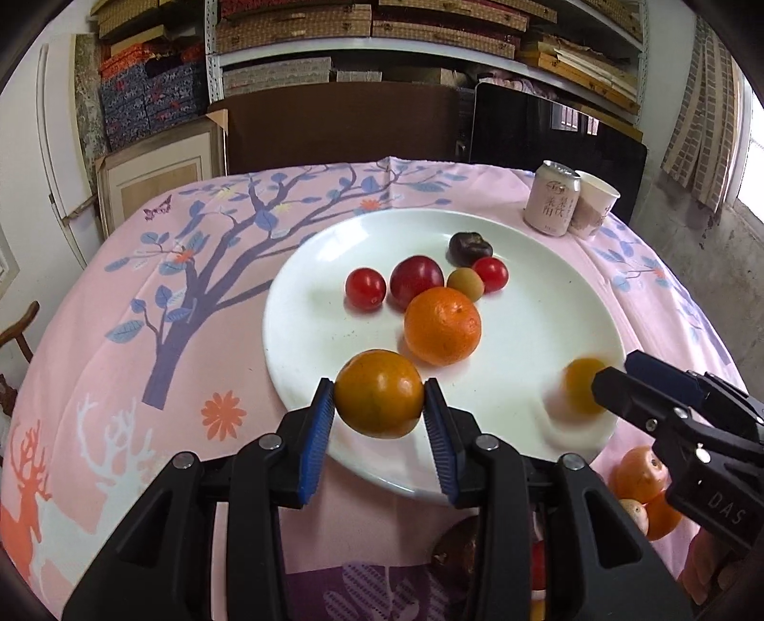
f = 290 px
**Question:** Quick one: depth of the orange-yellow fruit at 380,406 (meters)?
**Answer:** Maybe 0.101 m.

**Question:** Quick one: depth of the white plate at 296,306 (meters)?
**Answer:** Maybe 0.189 m.

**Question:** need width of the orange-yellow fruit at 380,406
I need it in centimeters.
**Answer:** 3.4 cm wide.

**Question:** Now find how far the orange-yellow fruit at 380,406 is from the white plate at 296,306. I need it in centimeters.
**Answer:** I get 11.0 cm.

